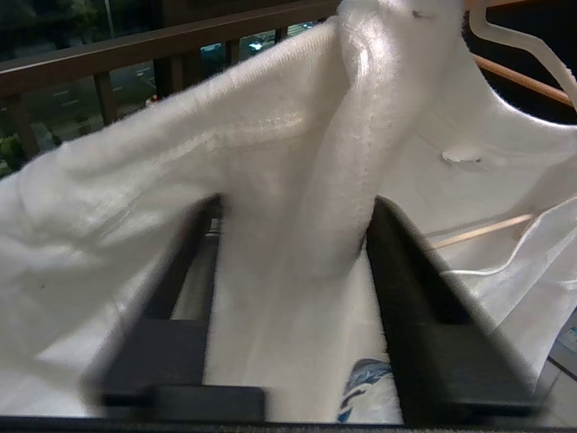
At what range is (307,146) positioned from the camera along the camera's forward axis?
125mm

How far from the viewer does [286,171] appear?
12.6 centimetres

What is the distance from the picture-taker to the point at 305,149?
12.5cm

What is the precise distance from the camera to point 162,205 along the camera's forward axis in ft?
0.41

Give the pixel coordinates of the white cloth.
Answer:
(318, 198)
